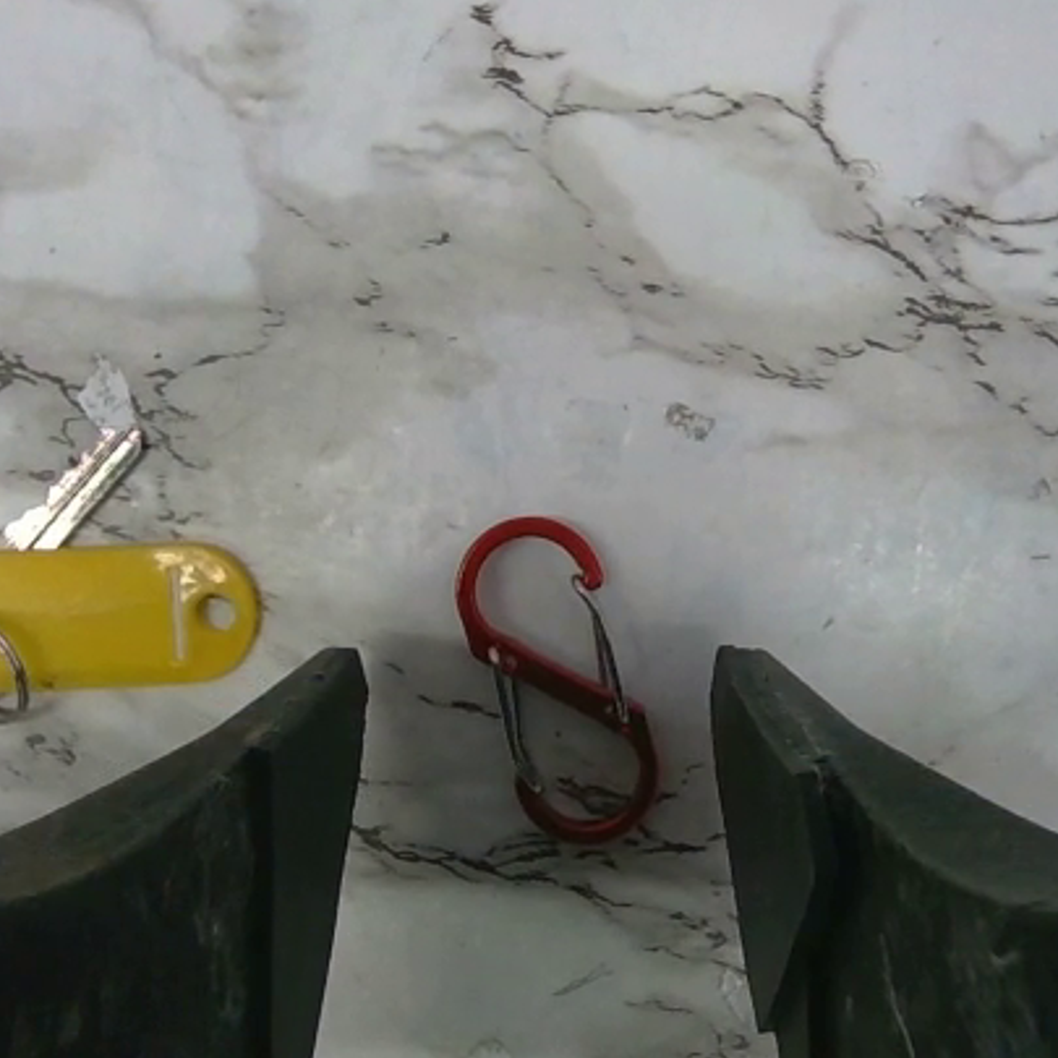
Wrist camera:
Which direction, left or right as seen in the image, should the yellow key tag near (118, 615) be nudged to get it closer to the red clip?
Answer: right
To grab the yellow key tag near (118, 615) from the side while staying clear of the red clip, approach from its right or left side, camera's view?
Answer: left
